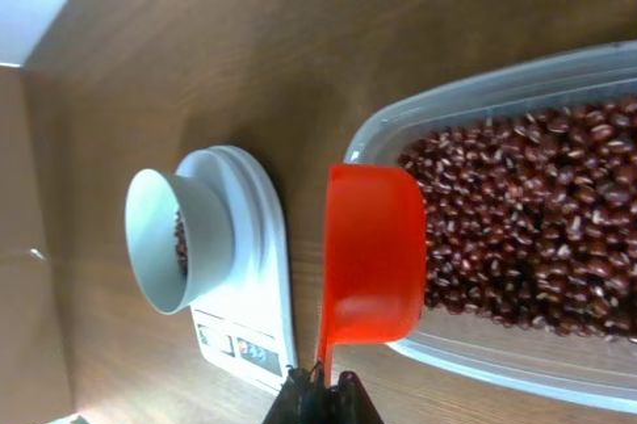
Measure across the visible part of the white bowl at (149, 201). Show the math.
Actual span ≈ 11.2 cm
Opposite edges: (178, 176), (178, 310)
Span in the image = 310 − 176 = 134 px
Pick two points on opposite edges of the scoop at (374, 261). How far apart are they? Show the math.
Actual span ≈ 4.7 cm
Opposite edges: (370, 342), (379, 165)
Span in the image = √((379 − 370)² + (342 − 165)²) = 177 px
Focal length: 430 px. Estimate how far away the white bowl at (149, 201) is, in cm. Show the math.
Depth = focal length × actual span ÷ span in the image = 430 × 11.2 ÷ 134 = 35.9 cm
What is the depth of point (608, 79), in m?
0.14
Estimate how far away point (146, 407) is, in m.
0.67
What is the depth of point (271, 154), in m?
0.37
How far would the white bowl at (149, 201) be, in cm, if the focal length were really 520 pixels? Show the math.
Depth = focal length × actual span ÷ span in the image = 520 × 11.2 ÷ 134 = 43.5 cm
